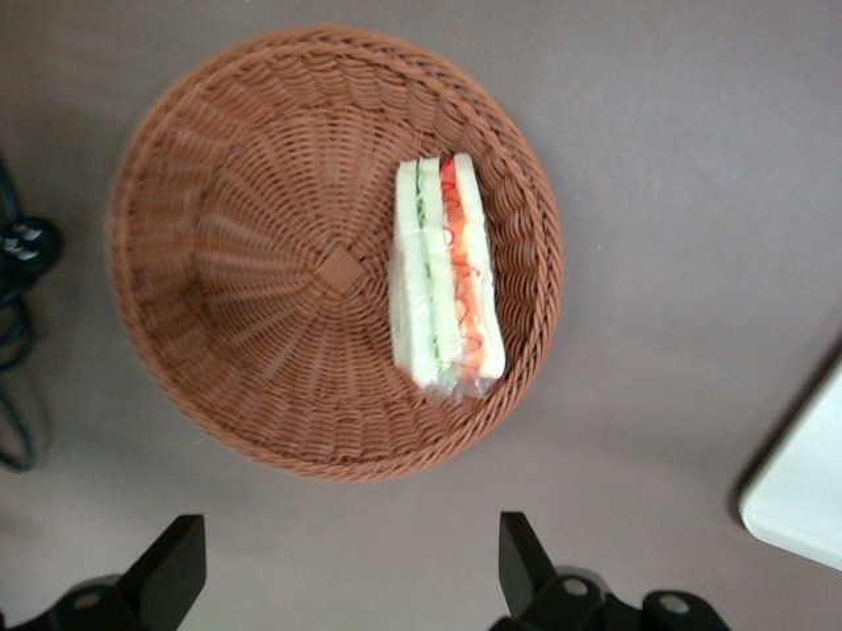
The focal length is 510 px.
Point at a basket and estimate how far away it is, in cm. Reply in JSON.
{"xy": [250, 278], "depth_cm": 36.4}
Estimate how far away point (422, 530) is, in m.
0.44
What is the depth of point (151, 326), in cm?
34.6
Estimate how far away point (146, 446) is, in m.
0.43
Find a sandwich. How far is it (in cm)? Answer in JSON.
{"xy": [445, 272], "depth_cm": 28.2}
